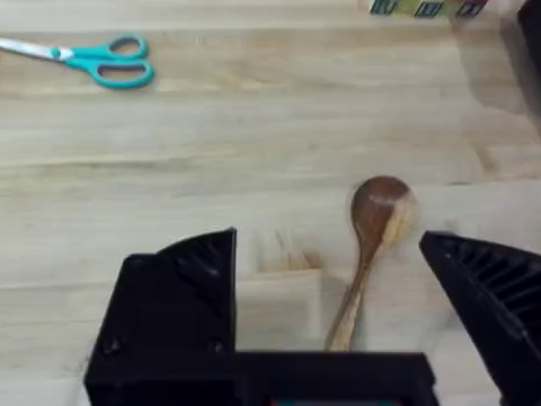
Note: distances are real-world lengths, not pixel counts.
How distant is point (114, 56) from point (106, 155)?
12.5 centimetres

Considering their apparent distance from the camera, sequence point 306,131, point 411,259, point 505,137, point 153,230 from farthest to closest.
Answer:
1. point 505,137
2. point 306,131
3. point 411,259
4. point 153,230

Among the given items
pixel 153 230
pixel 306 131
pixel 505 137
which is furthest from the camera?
pixel 505 137

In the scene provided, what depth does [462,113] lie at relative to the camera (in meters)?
0.536

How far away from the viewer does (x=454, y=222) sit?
488mm

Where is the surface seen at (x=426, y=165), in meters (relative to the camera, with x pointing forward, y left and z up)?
(0.506, -0.185, 0.045)

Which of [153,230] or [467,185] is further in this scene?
[467,185]

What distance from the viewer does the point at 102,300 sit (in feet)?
1.345

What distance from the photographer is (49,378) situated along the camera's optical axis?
382 millimetres

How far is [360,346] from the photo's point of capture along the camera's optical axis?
0.432 m

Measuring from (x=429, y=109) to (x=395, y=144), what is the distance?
7.1 cm

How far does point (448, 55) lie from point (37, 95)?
0.521m

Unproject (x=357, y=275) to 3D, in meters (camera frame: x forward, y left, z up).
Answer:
(0.452, -0.094, -0.079)

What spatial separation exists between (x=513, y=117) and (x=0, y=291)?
62.9 cm

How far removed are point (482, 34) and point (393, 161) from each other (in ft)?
0.786

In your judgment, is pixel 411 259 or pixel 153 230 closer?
pixel 153 230

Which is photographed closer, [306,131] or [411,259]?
[411,259]

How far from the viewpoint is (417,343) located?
0.441 m

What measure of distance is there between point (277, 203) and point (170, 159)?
133 millimetres

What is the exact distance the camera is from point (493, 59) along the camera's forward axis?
0.568 m

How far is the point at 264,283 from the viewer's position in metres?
0.438

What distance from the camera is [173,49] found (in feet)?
1.680

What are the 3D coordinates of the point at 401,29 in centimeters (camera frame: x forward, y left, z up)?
(56.6, -17.4, 23.1)
